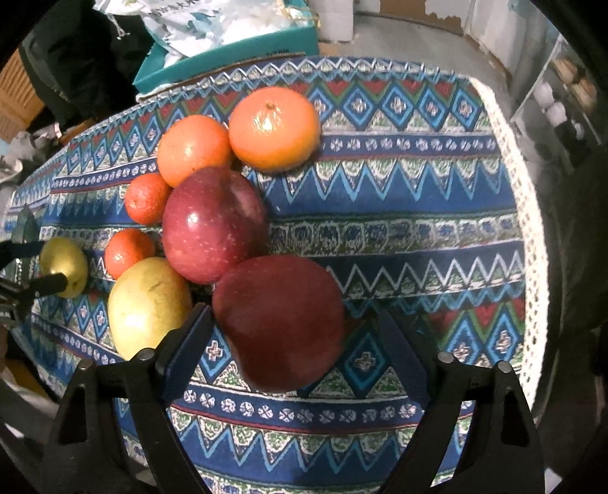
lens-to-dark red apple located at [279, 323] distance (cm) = 10
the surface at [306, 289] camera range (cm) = 10
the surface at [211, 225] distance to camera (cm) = 12
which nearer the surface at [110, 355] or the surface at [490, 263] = surface at [490, 263]
